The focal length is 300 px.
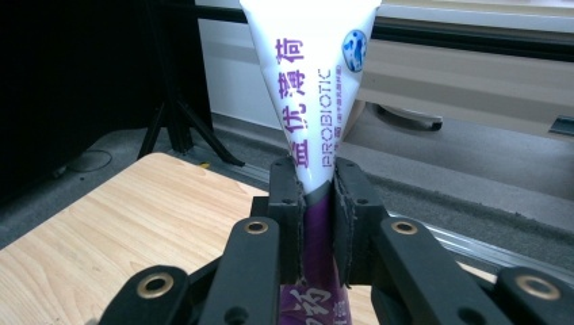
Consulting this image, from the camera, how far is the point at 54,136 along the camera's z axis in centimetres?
128.4

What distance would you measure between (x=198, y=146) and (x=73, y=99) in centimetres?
61.0

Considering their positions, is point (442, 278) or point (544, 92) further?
point (544, 92)

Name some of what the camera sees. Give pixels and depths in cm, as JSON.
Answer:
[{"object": "tube", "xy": [309, 88], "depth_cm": 8.2}]

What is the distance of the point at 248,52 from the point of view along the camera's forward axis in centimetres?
142.5

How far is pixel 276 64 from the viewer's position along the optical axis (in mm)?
81

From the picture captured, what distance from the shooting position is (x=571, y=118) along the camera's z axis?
0.99 meters

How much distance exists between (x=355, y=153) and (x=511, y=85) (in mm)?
697

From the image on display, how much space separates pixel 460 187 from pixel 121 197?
134.0cm

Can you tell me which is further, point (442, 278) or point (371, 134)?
point (371, 134)

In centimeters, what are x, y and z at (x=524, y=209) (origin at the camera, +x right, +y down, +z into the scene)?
(97.1, 19.2, 119.0)

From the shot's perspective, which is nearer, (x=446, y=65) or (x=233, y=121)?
(x=446, y=65)

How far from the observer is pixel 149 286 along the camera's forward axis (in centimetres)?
5.7

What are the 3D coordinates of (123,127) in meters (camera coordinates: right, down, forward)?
(-0.860, -0.181, 1.550)

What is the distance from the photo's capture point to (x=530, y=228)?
1119 mm

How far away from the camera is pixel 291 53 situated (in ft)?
0.26

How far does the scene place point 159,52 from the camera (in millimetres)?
1217

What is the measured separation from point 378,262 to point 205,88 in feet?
5.01
